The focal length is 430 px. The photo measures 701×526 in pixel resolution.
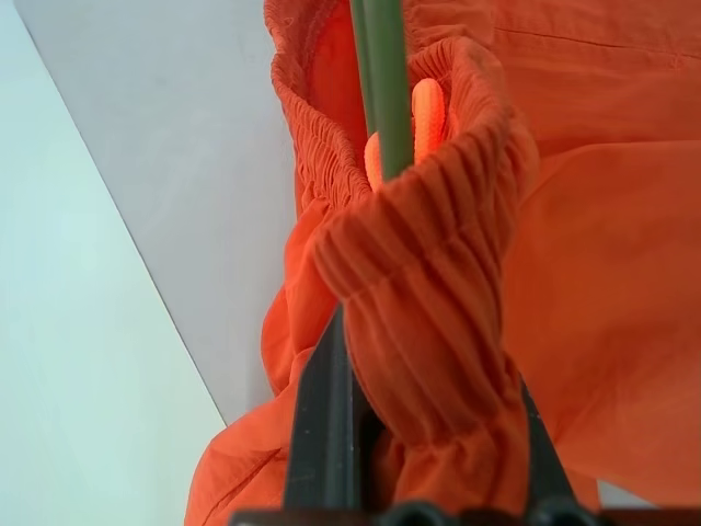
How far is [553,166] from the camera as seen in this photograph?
0.179 m

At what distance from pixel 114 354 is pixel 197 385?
2.62 inches

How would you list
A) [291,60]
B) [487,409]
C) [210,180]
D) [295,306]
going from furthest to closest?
[210,180] > [291,60] > [295,306] > [487,409]

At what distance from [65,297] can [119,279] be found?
0.050 m

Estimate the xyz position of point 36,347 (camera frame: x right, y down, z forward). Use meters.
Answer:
(-0.223, 0.061, 0.306)

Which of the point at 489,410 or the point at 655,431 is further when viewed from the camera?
the point at 655,431

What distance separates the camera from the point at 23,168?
309 millimetres

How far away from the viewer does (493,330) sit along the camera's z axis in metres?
0.072

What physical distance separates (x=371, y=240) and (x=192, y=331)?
0.739 ft

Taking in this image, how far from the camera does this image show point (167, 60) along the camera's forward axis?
10.78 inches

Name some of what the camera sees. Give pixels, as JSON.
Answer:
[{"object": "gathered waistband", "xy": [438, 284]}]

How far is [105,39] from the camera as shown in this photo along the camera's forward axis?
288 millimetres

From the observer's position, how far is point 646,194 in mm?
176

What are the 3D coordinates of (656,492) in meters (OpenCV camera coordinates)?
(0.114, 0.085, 0.157)

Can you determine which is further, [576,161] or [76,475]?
[76,475]

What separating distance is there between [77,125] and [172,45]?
0.090 meters

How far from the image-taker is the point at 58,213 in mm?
299

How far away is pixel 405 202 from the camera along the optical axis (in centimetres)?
7.0
